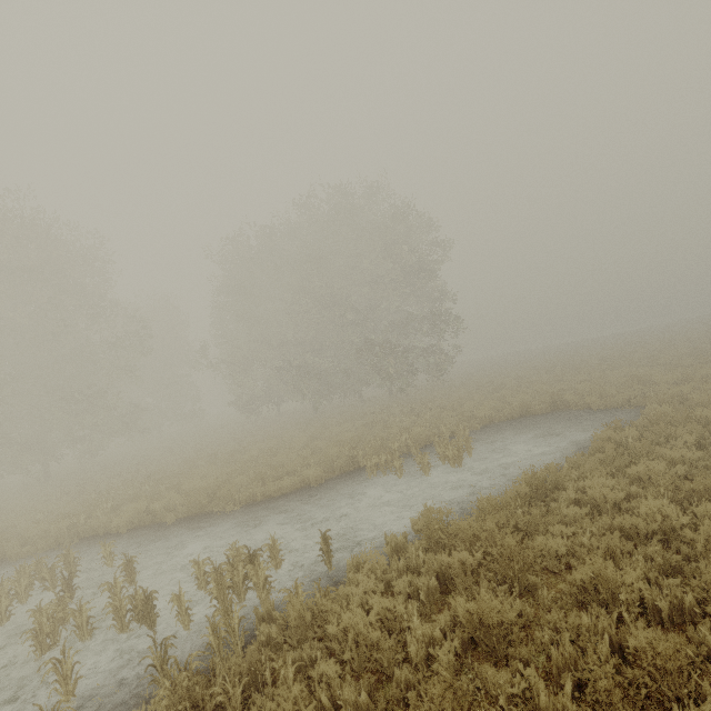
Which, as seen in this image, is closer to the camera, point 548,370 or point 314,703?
point 314,703

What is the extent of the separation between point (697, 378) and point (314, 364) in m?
19.7

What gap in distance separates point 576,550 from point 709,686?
2.07 m

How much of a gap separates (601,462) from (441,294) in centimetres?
1900

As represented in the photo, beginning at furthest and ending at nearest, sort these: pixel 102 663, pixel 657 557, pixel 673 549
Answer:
pixel 102 663, pixel 673 549, pixel 657 557

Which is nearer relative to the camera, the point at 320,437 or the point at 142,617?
the point at 142,617

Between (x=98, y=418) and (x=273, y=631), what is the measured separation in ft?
78.1

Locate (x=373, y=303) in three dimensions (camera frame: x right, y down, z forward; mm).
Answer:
(1518, -4278, 29438)

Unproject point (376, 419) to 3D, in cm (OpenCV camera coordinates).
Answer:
(113, 352, 1959)

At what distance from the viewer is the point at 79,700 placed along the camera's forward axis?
5.08 m

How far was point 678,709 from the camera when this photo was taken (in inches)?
127

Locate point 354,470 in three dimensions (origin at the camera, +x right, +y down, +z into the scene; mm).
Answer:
(-20, 4195, 12969)

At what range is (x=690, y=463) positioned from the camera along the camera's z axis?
7477 mm

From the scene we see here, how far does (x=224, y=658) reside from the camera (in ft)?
15.9

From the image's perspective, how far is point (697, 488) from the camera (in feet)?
19.5

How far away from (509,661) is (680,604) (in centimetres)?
218

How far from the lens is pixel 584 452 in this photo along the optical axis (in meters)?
9.96

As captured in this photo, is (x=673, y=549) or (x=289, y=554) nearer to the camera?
(x=673, y=549)

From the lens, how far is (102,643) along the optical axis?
6355 millimetres

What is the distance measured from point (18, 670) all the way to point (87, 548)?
546 centimetres

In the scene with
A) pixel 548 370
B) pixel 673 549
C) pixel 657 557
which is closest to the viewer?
pixel 657 557

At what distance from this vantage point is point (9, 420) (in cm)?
2134
